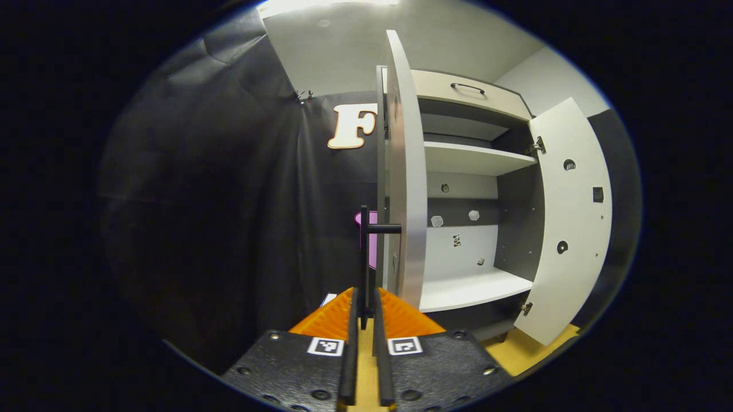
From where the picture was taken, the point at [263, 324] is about 19.6in away.
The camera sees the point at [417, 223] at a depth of 5.1in.
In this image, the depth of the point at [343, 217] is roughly 33.5in.
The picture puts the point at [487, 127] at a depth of 20.0in.
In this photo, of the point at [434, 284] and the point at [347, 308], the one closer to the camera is the point at [347, 308].
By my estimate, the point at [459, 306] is 15.6in from the camera.
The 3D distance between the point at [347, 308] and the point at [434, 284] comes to 23.5in.
